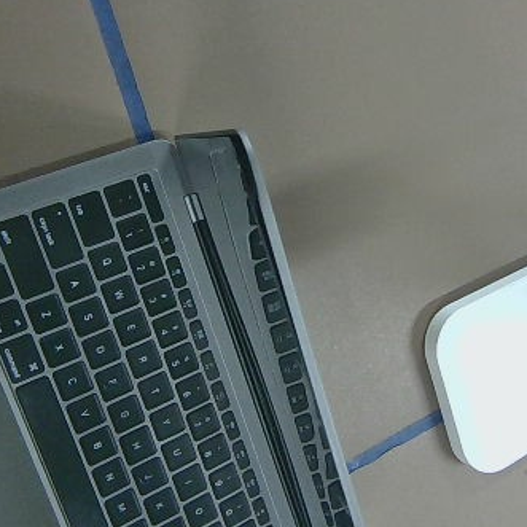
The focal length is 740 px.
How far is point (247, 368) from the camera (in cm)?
43.3
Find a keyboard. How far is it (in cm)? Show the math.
Position in the image: (77, 281)
Edge pixels: (38, 450), (222, 382)
Span in the image = √((222 - 38)² + (450 - 382)²) = 196 px
True span ≈ 10.2 cm
Depth = focal length · true span / span in the image = 740 · 10.2 / 196 = 38.5 cm
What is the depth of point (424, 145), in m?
0.489
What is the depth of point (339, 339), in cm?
46.7
